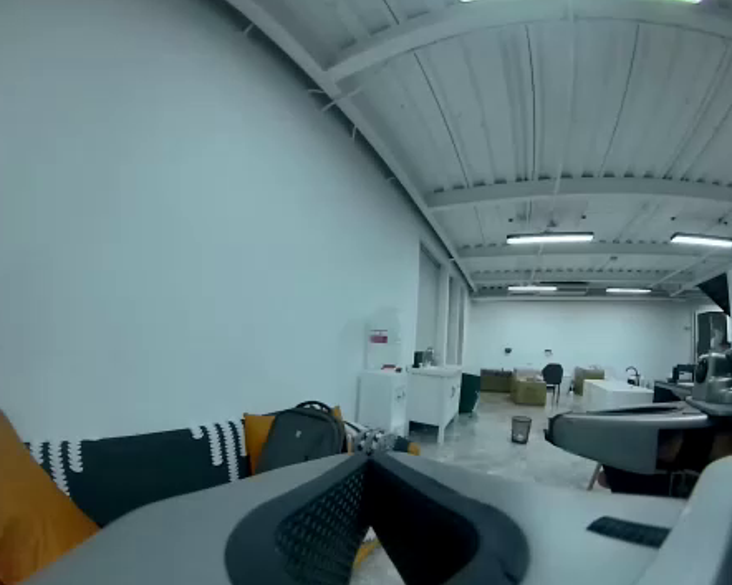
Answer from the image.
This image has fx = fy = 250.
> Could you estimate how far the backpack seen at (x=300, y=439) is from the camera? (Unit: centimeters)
76.1 cm
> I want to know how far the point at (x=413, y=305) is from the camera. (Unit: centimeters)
297.7 cm
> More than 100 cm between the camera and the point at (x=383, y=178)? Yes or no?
Yes
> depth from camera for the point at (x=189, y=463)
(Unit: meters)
0.737 m
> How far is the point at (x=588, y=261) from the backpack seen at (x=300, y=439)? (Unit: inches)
224.1 in
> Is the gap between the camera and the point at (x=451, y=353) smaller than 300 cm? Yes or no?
No
